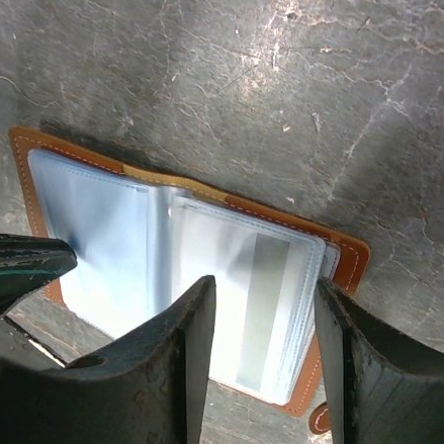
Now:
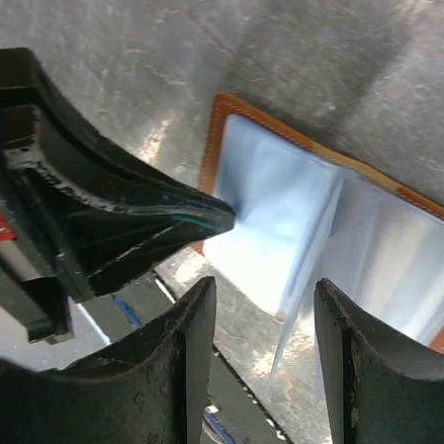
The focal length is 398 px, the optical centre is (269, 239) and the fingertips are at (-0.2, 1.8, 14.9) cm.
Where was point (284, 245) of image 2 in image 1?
[132, 277]
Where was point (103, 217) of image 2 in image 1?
out of view
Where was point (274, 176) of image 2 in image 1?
[98, 208]
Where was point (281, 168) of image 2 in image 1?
[102, 199]
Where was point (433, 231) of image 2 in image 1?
[270, 236]
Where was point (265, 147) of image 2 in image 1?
[77, 179]
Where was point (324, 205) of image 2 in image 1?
[158, 229]
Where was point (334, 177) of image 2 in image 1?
[157, 198]
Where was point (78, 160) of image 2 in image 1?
out of view
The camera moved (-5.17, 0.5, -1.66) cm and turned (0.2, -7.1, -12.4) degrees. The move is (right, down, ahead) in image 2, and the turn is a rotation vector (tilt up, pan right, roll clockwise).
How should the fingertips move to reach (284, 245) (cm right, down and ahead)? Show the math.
In image 1: (132, 277)
Lens distortion: small
Corrected for the turn = (132, 277) rotated by (-0.2, 7.1, 12.4) degrees = (180, 253)
Parallax in x = 180 - 284 = -104 px
Pixels from centre = 180 - 269 = -89 px
Depth = (focal length * move right - pixels from centre * move ahead) / parallax = (398 * (-5.17) - (-89) * (-1.66)) / (-104) = (-2057.66 - 147.74) / (-104) = -2205.4 / (-104) = 21.2 cm
Right of the camera = (x - centre x) * depth / focal length = (284 - 269) * 21.2 / 398 = 0.8 cm
Down from the camera = (y - centre y) * depth / focal length = (245 - 239) * 21.2 / 398 = 0.3 cm
From the fingertips = (right, down, depth) - fingertips = (0.8, 0.3, 21.2) - (-0.2, 1.8, 14.9) = (1.0, -1.5, 6.3) cm
Between the fingers? no
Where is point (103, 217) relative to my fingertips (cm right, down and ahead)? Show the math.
In image 1: out of view, so can't triangulate
Depth ~ 16.3 cm
Right of the camera = (x - centre x) * depth / focal length = (103 - 269) * 16.3 / 398 = -6.8 cm
Down from the camera = (y - centre y) * depth / focal length = (217 - 239) * 16.3 / 398 = -0.9 cm
From the fingertips = (right, down, depth) - fingertips = (-6.8, -0.9, 16.3) - (-0.2, 1.8, 14.9) = (-6.6, -2.7, 1.4) cm
Between the fingers? no
